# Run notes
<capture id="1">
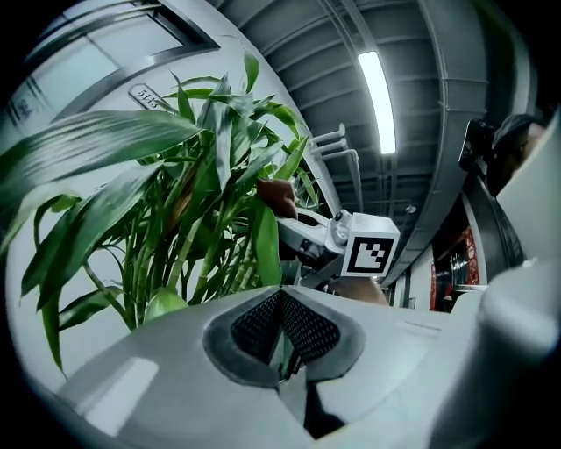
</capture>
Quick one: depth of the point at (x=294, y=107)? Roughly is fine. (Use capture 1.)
About 138 cm from the camera.

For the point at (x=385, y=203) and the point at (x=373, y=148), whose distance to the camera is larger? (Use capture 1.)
It would be the point at (x=385, y=203).

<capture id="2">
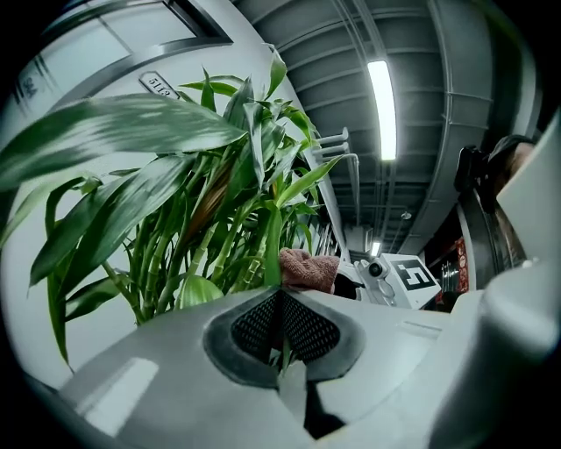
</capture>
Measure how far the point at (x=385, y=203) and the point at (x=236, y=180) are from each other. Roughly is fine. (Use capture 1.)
Estimated: 311 cm.

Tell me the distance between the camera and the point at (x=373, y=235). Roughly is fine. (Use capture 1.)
It's 13 cm away.

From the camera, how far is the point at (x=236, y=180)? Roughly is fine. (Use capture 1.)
13 cm or so.

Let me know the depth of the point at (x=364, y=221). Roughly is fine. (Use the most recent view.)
Estimated at 298 cm.

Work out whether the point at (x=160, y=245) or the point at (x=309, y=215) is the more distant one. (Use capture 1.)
I think the point at (x=309, y=215).

